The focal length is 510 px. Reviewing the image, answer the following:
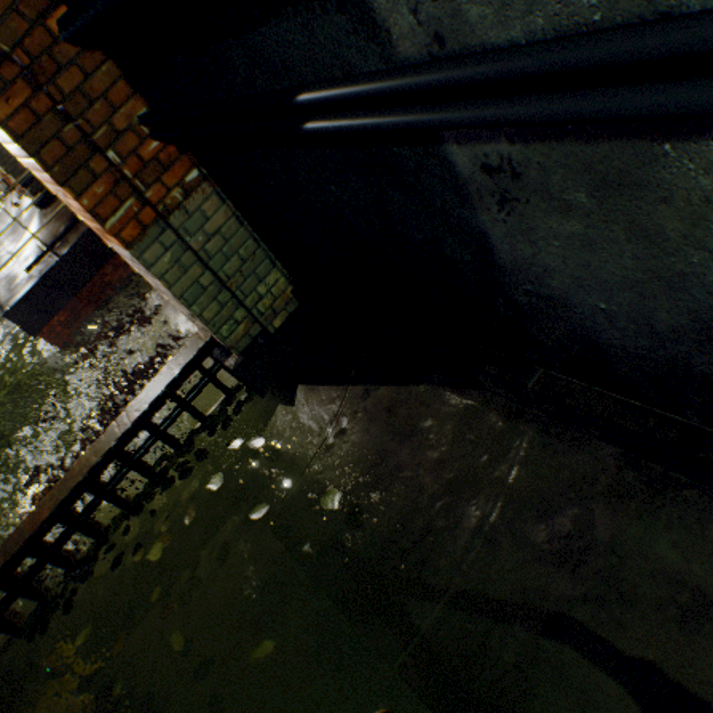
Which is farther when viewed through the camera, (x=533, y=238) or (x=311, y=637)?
(x=311, y=637)

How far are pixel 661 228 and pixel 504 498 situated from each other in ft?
4.97

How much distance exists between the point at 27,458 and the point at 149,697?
17.0 m

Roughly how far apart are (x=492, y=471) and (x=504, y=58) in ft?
6.22

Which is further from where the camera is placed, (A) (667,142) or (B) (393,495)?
(B) (393,495)

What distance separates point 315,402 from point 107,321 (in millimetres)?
8549

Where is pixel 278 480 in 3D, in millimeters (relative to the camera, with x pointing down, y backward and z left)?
(871, -3452, 552)

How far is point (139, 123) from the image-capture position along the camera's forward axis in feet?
9.21

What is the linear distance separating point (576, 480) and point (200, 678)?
248 centimetres

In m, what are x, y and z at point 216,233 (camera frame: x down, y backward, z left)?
(-0.78, -3.27, 0.91)

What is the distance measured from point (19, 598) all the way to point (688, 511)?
479cm

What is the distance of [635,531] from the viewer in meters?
2.06

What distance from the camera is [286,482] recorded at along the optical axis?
134 inches

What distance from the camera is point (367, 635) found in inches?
99.8

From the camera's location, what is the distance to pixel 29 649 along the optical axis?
11.7ft

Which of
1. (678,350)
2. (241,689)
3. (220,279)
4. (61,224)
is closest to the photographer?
(678,350)

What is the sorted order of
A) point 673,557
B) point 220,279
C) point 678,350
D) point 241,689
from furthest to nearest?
point 220,279
point 241,689
point 673,557
point 678,350

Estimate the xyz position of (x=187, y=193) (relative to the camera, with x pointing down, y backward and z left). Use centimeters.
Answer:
(-97, -309, 103)

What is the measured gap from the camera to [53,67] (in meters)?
2.50

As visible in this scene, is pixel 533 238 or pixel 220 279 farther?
pixel 220 279

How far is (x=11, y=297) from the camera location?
958cm

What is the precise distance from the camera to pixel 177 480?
4182 millimetres

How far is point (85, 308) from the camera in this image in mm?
10112
